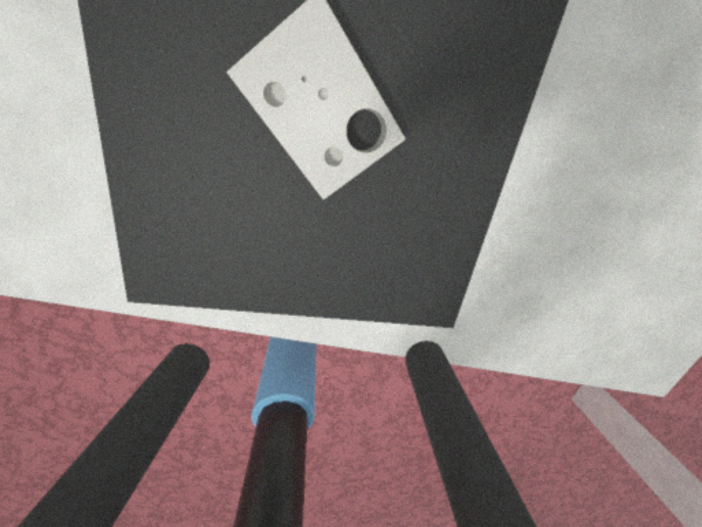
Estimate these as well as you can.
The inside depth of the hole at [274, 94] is 18 millimeters.
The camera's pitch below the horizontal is 65°.
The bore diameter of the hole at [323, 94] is 9 millimeters.
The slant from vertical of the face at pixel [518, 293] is 90°.
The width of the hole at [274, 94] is 19 millimeters.
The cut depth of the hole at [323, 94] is 9 millimeters.
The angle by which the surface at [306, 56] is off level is 0°.
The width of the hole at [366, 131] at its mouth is 38 millimeters.
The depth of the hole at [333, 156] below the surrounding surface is 18 millimeters.
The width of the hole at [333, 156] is 18 millimeters.
